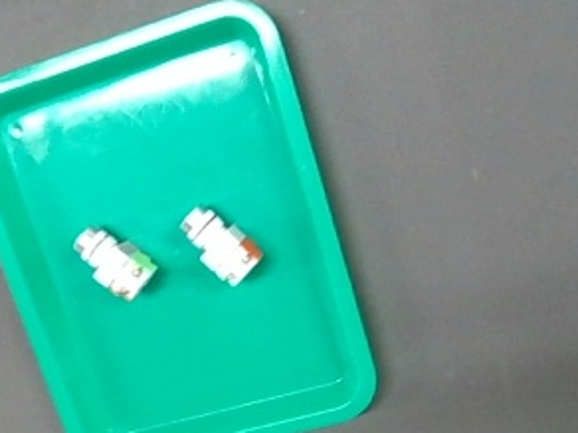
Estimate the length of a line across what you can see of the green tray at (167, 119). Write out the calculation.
Actual size ≈ 26.2 cm
Edge pixels: (14, 296), (325, 197)
Size in pixels = sqrt((325 - 14)^2 + (296 - 197)^2) = 326 px
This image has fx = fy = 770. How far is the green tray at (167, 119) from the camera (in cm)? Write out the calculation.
Depth = focal length * actual size / size in pixels = 770 * 26.2 / 326 = 61.9 cm
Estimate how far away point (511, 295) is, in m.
0.598
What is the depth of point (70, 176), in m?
0.617
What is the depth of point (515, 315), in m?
0.602
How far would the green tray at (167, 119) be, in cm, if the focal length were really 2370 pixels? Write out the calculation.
Depth = focal length * actual size / size in pixels = 2370 * 26.2 / 326 = 190.5 cm
